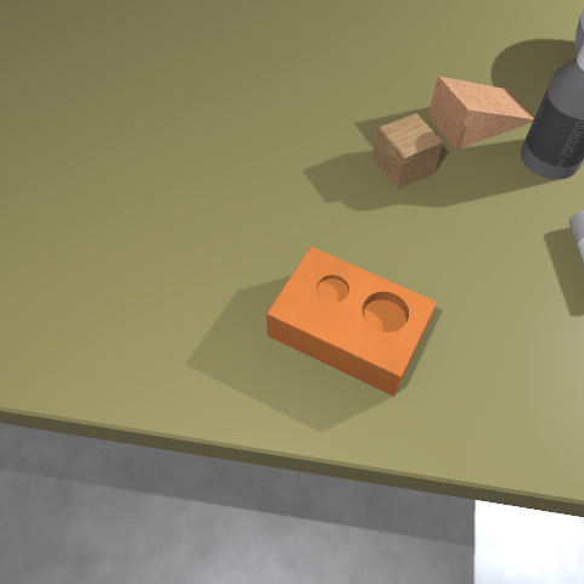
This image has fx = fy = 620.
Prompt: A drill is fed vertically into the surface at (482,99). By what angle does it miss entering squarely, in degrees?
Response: 26

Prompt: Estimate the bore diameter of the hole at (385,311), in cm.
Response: 3.1

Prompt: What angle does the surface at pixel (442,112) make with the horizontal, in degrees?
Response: 90

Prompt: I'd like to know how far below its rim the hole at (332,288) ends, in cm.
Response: 0.4

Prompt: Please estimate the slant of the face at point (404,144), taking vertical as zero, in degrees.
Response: 89

